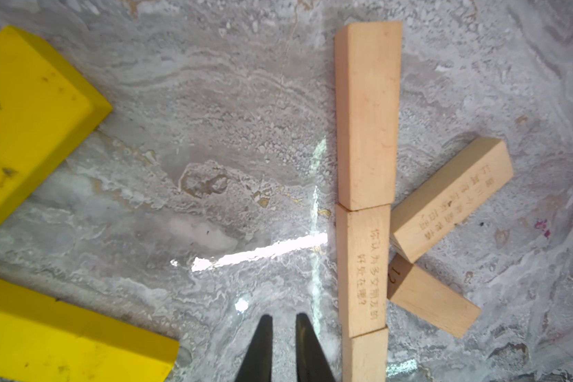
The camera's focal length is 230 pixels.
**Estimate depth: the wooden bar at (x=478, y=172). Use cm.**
12 cm, roughly.

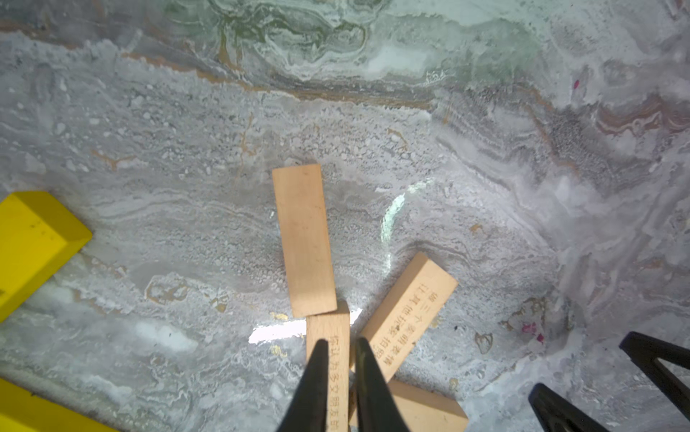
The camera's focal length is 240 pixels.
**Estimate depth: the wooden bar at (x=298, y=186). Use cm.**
12 cm, roughly.

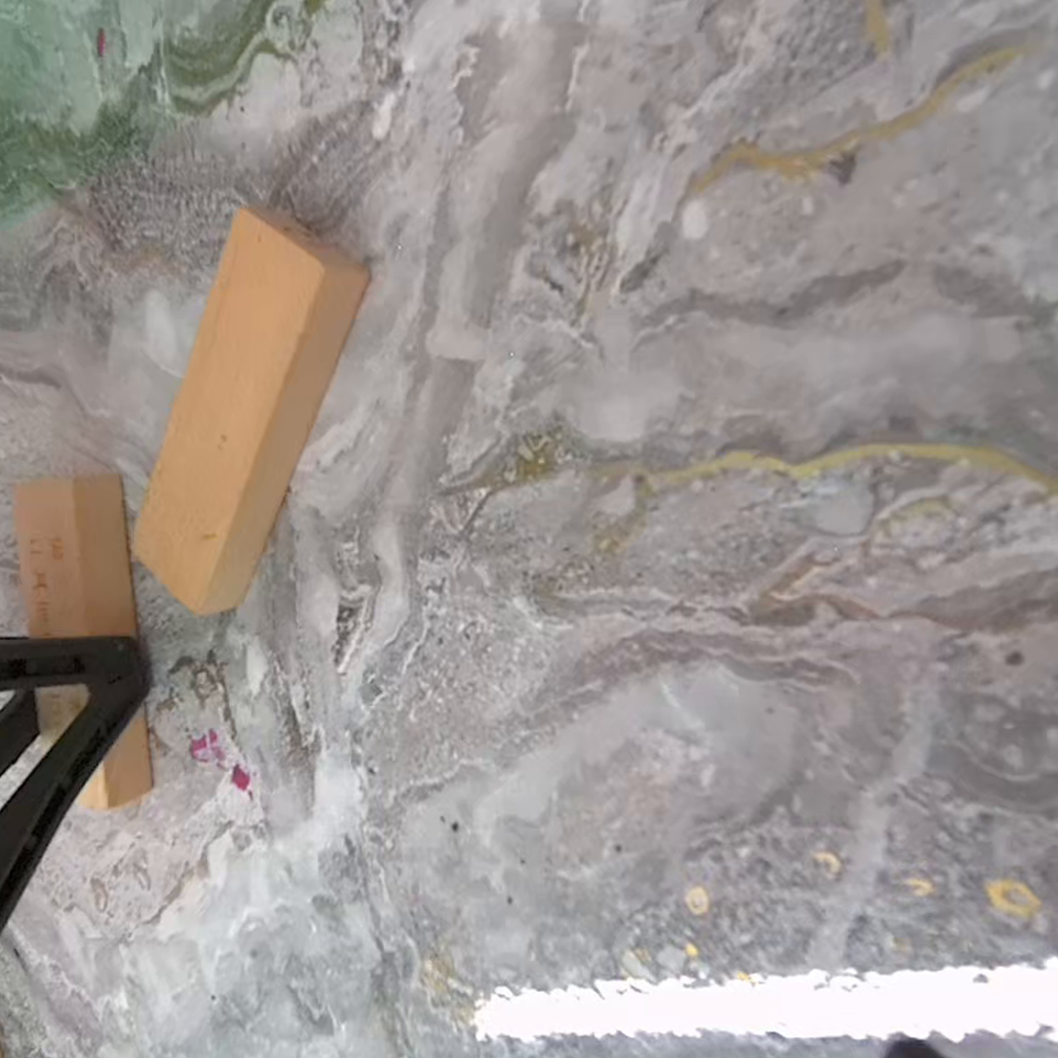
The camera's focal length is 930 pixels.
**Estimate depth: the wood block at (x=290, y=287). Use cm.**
17 cm, roughly.

